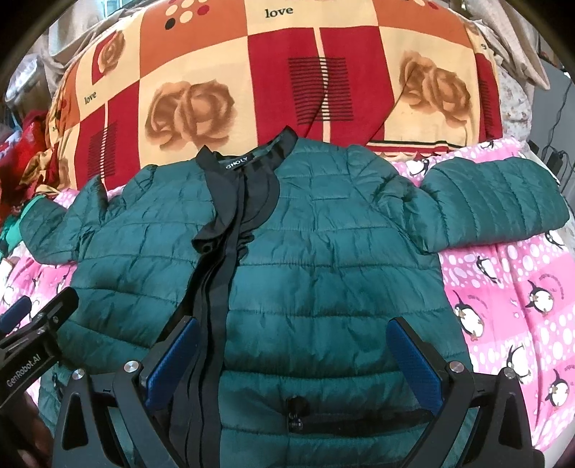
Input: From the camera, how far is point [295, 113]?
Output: about 32.6 centimetres
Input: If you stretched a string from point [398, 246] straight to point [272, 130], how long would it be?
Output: about 28.1 centimetres
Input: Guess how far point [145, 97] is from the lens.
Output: about 30.6 centimetres
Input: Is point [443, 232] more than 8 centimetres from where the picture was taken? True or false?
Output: true
